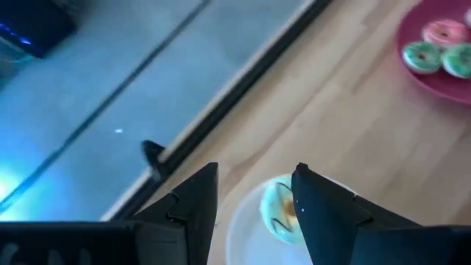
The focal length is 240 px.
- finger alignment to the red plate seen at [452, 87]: 11 inches to the right; 0 inches up
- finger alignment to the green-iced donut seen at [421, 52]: 10 inches to the right; 2 inches up
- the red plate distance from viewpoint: 13 inches
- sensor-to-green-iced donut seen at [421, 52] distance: 13 inches
